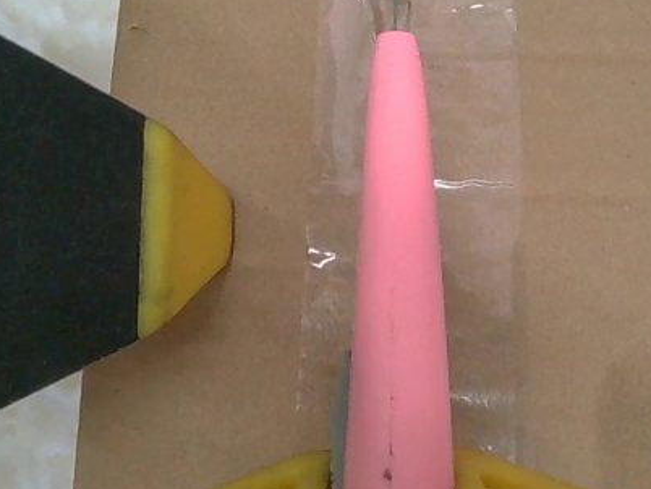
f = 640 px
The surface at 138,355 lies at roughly 133 mm from the camera.
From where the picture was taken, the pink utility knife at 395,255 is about 84 mm away.
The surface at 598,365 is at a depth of 130 mm.
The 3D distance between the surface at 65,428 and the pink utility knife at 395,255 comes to 257 mm.
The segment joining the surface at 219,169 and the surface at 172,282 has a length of 36 mm.
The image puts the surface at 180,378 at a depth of 131 mm.
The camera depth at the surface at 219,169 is 139 mm.
